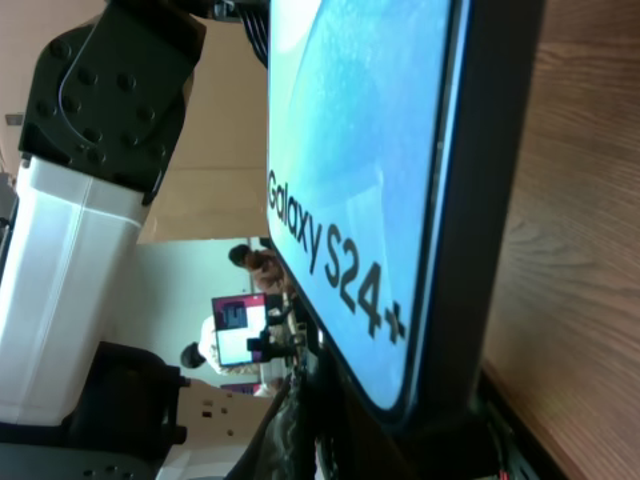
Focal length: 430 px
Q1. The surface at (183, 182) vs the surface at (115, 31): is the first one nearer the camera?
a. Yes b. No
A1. b

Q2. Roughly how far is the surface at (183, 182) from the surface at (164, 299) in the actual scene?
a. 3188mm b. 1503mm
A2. a

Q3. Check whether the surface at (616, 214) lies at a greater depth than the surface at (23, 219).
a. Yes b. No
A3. a

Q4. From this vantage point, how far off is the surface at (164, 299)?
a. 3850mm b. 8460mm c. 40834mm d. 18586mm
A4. a

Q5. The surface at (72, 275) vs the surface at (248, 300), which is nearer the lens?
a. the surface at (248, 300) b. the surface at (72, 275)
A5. b

